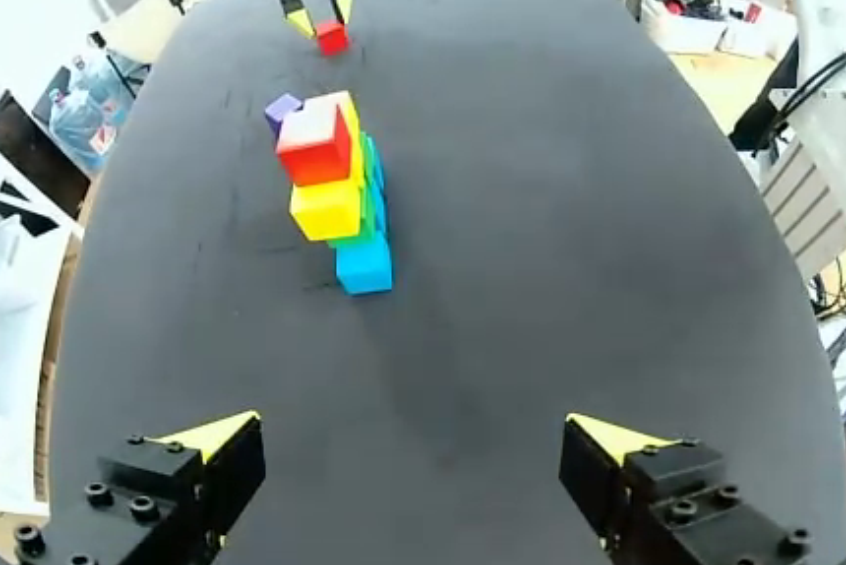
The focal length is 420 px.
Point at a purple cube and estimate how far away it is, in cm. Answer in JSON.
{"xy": [284, 103], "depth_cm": 34.4}
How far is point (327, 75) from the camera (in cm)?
40.2
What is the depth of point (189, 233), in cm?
33.1
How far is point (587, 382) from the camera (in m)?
0.23
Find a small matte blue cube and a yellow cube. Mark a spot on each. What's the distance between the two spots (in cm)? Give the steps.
Small matte blue cube: pixel (362, 264), depth: about 25.6 cm
Yellow cube: pixel (323, 209), depth: about 20.8 cm
Gap in the image plane: about 3.2 cm
Depth gap = 25.6 - 20.8 = 4.8 cm
Straight-line distance = sqrt(gap in the image plane^2 + depth gap^2) = sqrt(3.2^2 + 4.8^2) = 5.8 cm
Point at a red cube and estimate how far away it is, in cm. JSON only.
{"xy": [315, 140], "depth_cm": 18.9}
